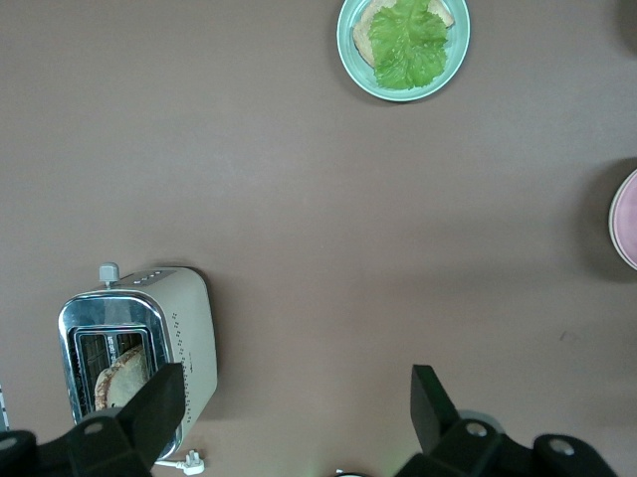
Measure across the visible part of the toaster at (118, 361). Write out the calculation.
Actual size ≈ 22.5 cm
Endpoints: (63, 361), (216, 361)
Size in pixels = 216 - 63 = 153 px
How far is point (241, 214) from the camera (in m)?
0.656
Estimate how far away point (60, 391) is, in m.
0.724
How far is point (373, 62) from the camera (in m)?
0.587
